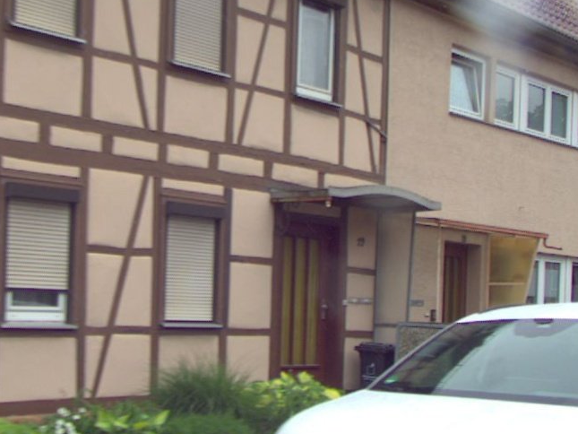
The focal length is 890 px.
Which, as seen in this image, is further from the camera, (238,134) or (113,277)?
(238,134)

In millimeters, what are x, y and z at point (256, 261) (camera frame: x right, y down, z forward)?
(-393, 507, 10588)

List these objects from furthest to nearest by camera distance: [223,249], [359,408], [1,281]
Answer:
[223,249] > [1,281] > [359,408]

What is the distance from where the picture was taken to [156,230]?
31.1ft

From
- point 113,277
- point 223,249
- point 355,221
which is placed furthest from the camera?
point 355,221

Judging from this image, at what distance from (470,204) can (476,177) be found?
1.41 ft

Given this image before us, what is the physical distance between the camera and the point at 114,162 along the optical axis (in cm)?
916

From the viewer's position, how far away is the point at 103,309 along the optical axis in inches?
351

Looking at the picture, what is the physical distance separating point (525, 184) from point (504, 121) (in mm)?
1101

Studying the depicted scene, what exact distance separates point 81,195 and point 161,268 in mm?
1252

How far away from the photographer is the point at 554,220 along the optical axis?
15795 mm

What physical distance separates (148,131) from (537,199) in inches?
311

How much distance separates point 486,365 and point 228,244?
453cm

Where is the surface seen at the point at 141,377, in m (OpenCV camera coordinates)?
(-1.55, 1.62, 9.15)

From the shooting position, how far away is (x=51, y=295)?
28.9ft

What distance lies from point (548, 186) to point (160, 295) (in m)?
8.28

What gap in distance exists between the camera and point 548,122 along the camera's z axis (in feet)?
51.7

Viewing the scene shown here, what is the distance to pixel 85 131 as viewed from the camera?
893 centimetres

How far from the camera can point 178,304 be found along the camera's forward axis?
31.9 feet

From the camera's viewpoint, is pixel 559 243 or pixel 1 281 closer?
pixel 1 281

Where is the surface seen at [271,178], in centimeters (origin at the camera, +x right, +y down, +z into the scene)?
(-23, -43, 1080)

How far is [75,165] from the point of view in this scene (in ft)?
28.8

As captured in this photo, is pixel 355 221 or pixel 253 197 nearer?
pixel 253 197
